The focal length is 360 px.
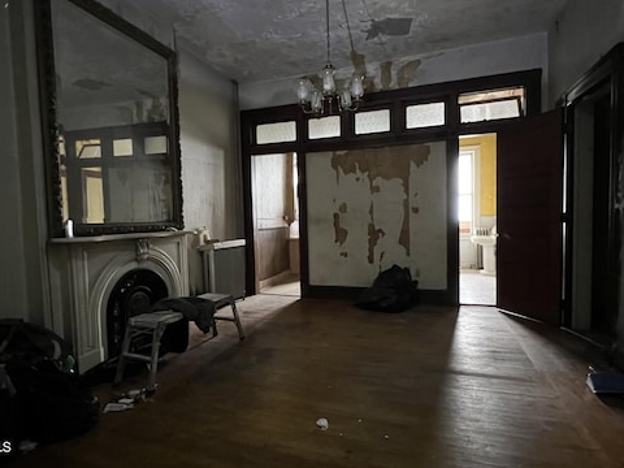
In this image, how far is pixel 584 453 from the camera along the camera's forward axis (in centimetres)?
165

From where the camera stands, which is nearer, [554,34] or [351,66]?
[554,34]

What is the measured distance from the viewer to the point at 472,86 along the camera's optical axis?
4.18 m

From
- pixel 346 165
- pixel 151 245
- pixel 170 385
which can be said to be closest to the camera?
pixel 170 385

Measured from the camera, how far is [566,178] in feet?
10.9

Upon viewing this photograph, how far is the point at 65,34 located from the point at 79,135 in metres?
0.67

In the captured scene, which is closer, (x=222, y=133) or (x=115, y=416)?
(x=115, y=416)

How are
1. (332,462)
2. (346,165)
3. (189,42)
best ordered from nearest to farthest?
(332,462) < (189,42) < (346,165)

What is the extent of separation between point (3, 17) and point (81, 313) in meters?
1.93

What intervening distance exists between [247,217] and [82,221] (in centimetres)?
272

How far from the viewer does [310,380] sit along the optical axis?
248cm

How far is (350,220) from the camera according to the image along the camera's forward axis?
484 centimetres

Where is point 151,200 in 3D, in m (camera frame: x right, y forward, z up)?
(-1.44, 3.27, 0.30)

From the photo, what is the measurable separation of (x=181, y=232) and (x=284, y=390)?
183 cm

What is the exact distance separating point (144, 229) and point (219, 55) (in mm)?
2402

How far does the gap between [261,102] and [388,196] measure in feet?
7.26

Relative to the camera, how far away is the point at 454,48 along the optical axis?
4.22 m

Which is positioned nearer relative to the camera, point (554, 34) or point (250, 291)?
point (554, 34)

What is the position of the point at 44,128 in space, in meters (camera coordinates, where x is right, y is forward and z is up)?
(-1.74, 2.38, 0.69)

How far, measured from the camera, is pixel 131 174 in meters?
3.06

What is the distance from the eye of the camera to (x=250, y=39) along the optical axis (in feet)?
12.9

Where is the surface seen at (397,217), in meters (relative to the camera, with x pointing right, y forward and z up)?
(1.09, 4.63, 0.21)

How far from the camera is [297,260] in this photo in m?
7.14
